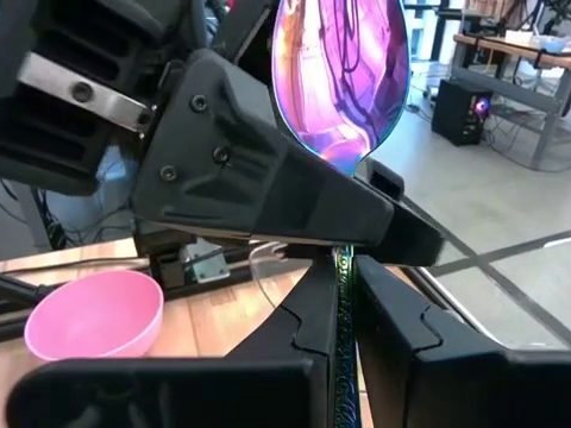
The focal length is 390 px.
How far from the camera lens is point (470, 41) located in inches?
116.19

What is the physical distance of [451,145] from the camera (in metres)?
3.42

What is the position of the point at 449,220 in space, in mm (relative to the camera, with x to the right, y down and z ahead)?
(1029, 41, 2362)

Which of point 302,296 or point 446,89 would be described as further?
point 446,89

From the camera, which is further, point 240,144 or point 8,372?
point 8,372

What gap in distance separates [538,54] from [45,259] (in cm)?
293.8

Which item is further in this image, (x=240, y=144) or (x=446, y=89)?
(x=446, y=89)

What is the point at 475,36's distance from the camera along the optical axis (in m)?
2.90

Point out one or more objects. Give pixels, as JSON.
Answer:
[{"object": "iridescent spoon", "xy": [340, 71]}]

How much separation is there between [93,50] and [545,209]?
2967 mm

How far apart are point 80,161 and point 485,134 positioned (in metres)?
3.93

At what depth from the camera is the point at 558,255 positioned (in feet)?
6.80

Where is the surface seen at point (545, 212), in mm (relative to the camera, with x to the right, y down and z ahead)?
(1742, -12, 2455)

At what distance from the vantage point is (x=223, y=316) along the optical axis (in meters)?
0.57

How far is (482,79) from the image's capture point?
3.27 metres

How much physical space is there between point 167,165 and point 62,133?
0.03m

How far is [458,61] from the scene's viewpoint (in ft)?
11.56

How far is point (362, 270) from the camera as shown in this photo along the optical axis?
0.09m
